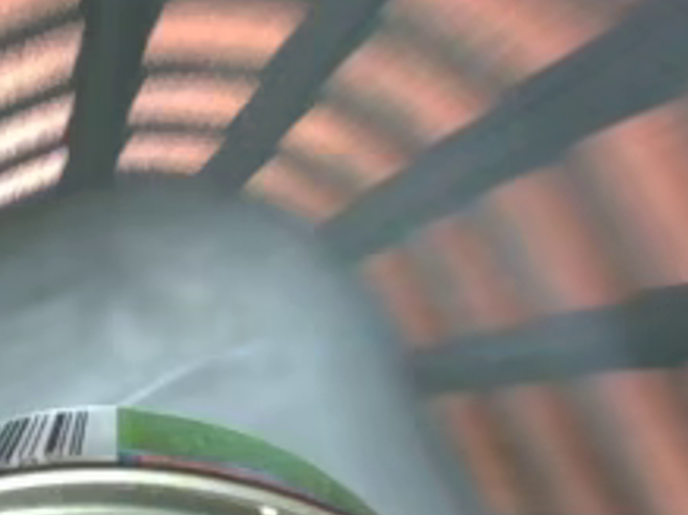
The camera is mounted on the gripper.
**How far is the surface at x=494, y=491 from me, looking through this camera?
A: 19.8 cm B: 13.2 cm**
A

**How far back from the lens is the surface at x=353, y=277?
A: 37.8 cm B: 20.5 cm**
B

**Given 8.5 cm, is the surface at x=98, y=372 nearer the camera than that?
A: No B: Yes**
A

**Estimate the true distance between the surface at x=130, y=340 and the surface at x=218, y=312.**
1.9 cm

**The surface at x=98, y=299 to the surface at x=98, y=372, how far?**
1.4 cm

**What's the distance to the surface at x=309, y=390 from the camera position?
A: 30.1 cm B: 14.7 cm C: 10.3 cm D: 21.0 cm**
D

